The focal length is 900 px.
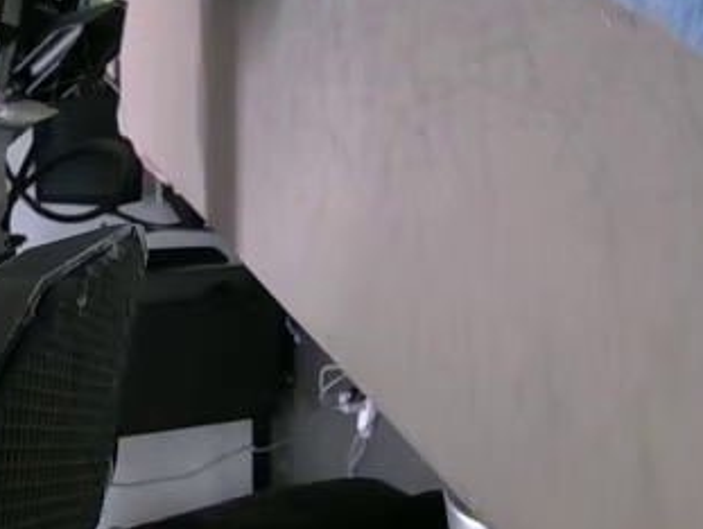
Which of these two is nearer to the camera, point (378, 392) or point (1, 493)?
point (1, 493)

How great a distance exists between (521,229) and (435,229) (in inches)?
1.47

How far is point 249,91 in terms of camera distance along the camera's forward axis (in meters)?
0.328

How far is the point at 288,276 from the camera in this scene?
0.314 meters

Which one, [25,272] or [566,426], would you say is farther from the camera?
[566,426]

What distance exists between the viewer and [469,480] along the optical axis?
0.208 meters

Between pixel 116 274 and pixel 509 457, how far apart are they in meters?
0.117

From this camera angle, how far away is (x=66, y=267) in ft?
0.267

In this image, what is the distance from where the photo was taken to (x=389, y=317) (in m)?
0.241

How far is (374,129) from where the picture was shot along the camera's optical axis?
0.767ft

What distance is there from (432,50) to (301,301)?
0.418ft

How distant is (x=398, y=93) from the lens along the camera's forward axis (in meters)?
0.217

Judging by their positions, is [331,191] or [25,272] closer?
[25,272]

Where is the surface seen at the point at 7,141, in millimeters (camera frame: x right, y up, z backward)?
(-178, 64, -458)

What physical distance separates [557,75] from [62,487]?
4.26 inches

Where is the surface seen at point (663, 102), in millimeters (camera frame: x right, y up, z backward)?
(44, 23, -124)

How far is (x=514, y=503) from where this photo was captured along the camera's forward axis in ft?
0.624

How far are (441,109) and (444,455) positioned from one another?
0.081m

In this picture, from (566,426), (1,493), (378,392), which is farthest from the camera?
(378,392)

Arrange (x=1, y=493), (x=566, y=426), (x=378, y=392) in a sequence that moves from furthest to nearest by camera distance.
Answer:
(x=378, y=392) → (x=566, y=426) → (x=1, y=493)

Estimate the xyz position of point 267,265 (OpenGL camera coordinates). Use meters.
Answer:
(-0.031, 0.000, -0.334)

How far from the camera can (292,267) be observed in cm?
30.8

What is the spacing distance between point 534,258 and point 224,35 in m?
0.213
